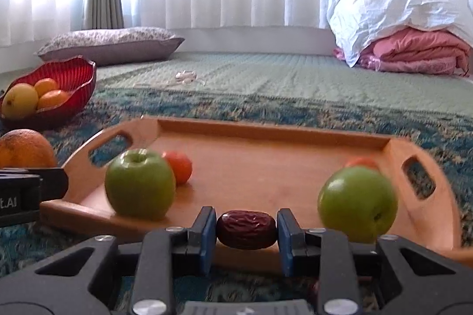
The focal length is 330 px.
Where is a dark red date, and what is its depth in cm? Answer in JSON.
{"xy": [246, 229], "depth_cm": 12.5}
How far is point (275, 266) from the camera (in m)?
0.203
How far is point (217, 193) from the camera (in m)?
0.303
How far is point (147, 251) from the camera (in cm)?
8.2
